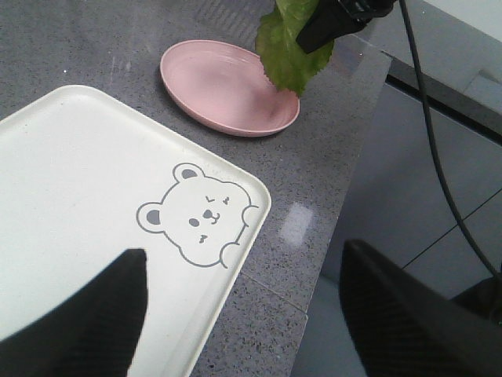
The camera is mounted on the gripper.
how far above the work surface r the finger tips approximately 8.2 in
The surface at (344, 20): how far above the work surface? approximately 7.0 in
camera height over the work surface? approximately 12.2 in
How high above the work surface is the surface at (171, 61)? approximately 0.8 in
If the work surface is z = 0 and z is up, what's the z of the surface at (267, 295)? approximately 0.0 in
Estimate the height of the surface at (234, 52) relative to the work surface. approximately 0.9 in
